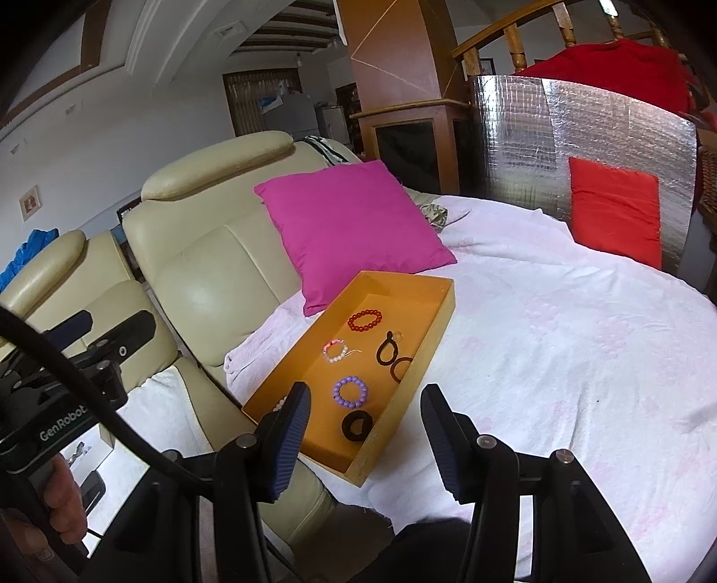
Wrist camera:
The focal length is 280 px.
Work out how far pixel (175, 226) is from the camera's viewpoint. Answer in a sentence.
It's roughly 581 mm from the lens.

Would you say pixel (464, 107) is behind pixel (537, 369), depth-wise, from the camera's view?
yes

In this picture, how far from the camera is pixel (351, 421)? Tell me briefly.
Maybe 369 mm.

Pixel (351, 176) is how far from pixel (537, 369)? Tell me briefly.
~603 mm

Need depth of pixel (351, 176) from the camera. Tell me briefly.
Estimated at 643 mm.

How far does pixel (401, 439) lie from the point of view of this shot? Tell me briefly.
Roughly 336 mm.

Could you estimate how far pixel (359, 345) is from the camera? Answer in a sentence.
I'd say 486 mm.

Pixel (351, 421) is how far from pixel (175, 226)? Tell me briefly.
About 649 mm, straight-line.

